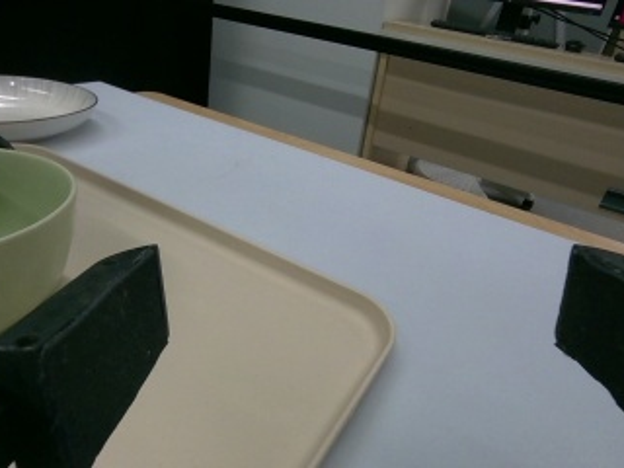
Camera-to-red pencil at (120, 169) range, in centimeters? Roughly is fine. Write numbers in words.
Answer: Red pencil not found
Compute the depth of the beige tray at (234, 322) in camera coordinates. (in centimeters) Roughly is fine. Write numbers in words.
Answer: Twenty-three centimetres
Is pixel (221, 36) nearer the camera than pixel (219, 283) is? Write 1 for yes and 0 for no.
Answer: 0
